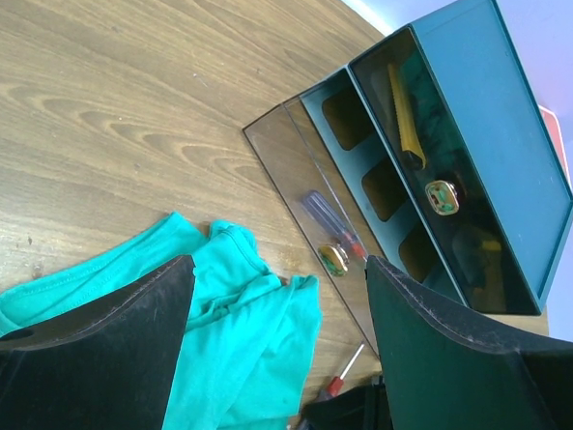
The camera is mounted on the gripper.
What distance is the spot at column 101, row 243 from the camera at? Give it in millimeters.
Its depth is about 301 millimeters.
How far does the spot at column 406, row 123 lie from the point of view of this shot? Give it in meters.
0.408 meters from the camera.
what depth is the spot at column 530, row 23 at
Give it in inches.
22.8 inches or so.
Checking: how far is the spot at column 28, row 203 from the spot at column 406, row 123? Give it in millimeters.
Looks like 356 millimeters.
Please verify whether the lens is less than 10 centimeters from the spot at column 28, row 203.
Nope.
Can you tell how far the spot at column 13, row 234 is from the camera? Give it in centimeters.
26.8 centimeters.
